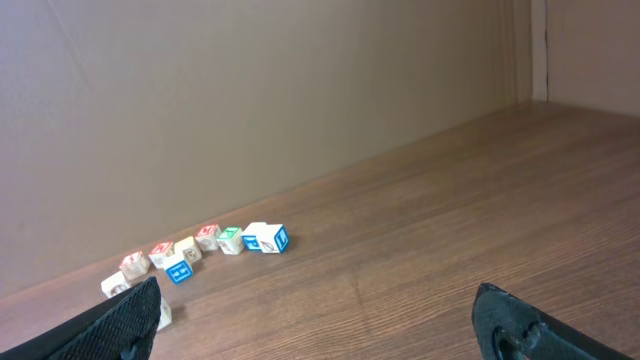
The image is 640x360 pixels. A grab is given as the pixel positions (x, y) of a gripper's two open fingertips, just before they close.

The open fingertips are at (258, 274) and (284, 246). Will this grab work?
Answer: No

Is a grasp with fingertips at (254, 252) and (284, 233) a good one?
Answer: Yes

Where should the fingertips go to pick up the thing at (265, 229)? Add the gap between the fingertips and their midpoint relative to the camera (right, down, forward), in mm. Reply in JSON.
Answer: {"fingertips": [[269, 257], [292, 232]], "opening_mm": 55, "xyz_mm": [-51, 93, 462]}

